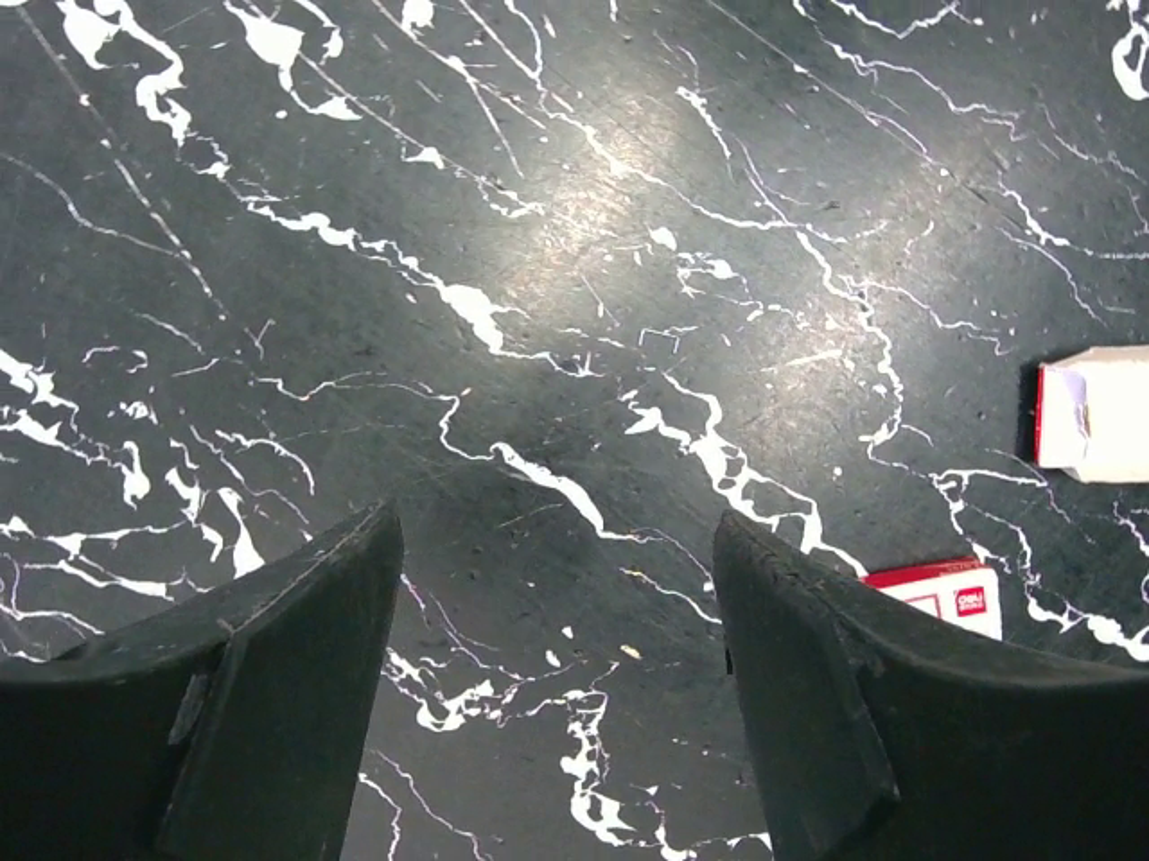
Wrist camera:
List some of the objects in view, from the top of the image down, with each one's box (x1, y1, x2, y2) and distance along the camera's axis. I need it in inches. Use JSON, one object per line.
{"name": "red and white box", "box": [1034, 346, 1149, 484], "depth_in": 9.0}
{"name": "red and white box", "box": [864, 558, 1002, 640], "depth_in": 9.3}

